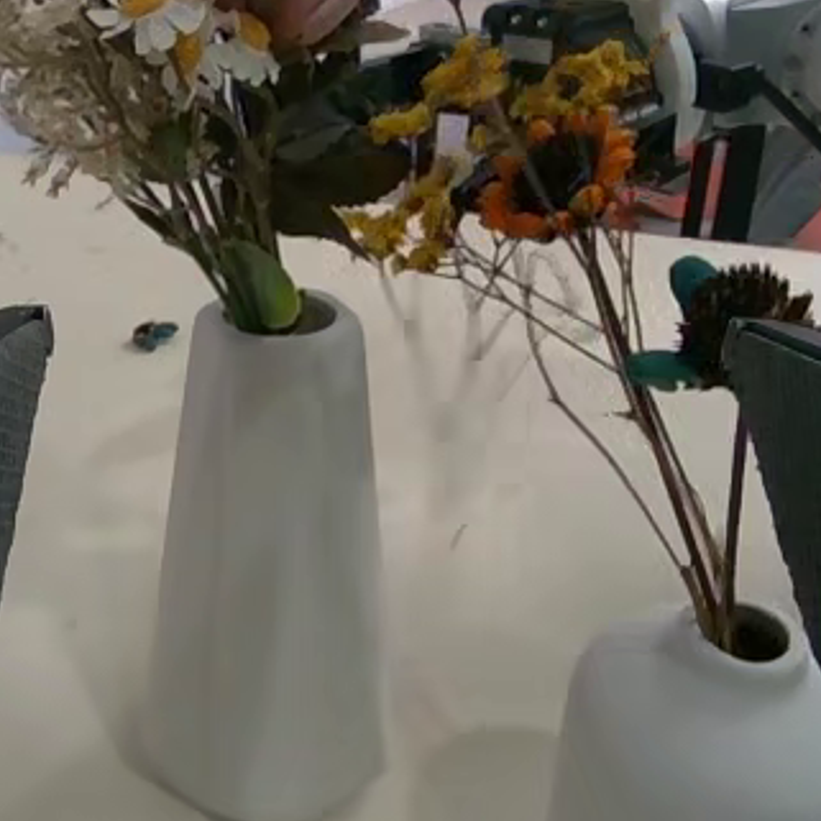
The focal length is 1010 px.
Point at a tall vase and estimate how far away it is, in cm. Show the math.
Location: (262, 732)
Opposite edges: (166, 563), (378, 558)
Apparent span = √((378 - 166)² + (563 - 558)²) = 212 px
Physical span ≈ 5.7 cm
Depth = focal length × physical span / apparent span = 1010 × 5.7 / 212 = 27.2 cm
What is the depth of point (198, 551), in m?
0.26
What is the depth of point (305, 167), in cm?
23.5
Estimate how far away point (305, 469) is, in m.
0.25
